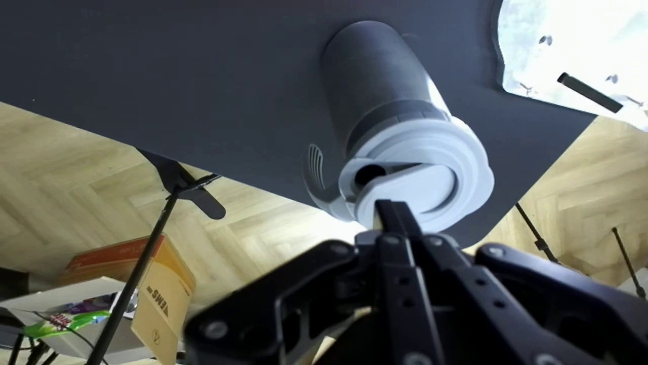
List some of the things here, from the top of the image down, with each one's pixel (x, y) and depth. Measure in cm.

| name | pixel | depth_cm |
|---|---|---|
| black tripod stand | [174, 178] | 128.2 |
| open cardboard box | [166, 286] | 145.6 |
| green snack bag | [58, 324] | 133.4 |
| white box | [125, 346] | 136.4 |

